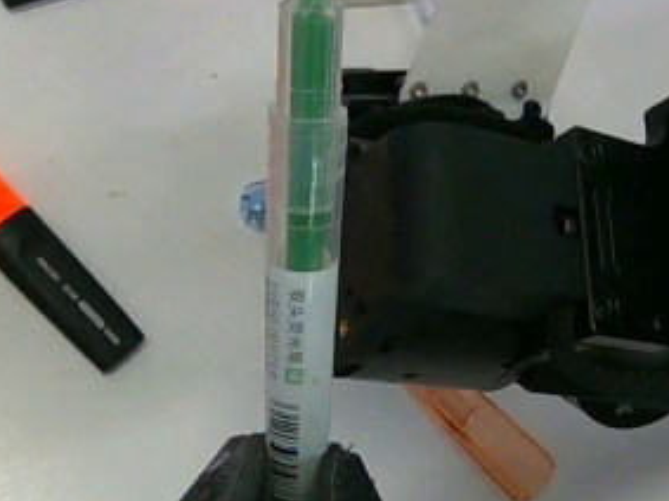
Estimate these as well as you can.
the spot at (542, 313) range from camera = 21cm
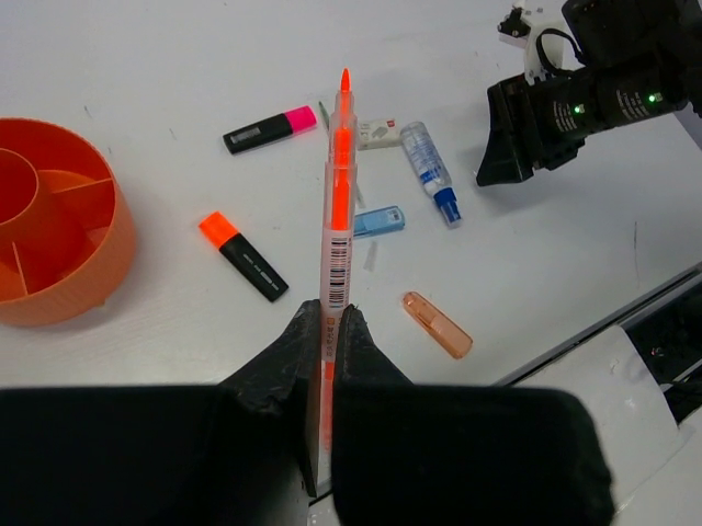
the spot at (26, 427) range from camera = 3cm
